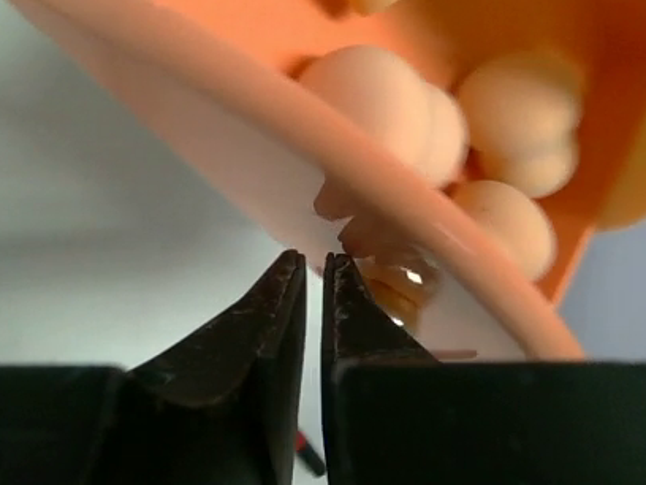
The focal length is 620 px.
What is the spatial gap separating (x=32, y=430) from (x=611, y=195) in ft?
0.718

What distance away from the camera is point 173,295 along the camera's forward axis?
0.356 meters

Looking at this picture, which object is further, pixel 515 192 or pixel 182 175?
pixel 182 175

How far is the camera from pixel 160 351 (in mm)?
88

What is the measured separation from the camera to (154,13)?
0.102 meters

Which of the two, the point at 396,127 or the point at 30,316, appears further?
the point at 30,316

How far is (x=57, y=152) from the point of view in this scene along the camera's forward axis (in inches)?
11.64

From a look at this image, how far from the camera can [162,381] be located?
0.262 ft

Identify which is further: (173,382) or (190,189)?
(190,189)

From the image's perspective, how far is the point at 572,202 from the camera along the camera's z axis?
0.234 m

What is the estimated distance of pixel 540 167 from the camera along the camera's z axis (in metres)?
0.216

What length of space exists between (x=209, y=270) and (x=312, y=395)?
13.4 cm

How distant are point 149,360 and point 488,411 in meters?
0.060

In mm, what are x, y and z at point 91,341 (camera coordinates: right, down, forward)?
(-120, 51, 330)

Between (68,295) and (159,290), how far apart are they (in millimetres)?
50

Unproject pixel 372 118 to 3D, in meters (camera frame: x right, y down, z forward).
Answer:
(0.014, -0.034, 0.167)

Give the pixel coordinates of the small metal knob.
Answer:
(390, 273)

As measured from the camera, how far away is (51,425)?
43 millimetres
